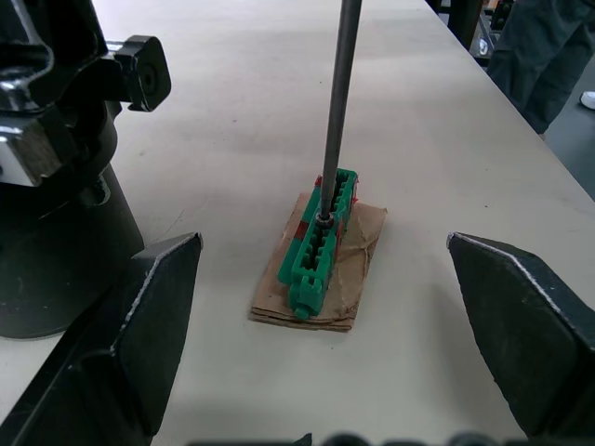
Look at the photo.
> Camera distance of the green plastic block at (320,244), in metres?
~0.099 m.
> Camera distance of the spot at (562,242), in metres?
~0.111 m.
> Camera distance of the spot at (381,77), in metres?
~0.196 m.
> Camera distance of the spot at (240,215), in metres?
~0.122 m.
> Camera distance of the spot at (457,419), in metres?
~0.077 m.
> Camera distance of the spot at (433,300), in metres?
~0.098 m.
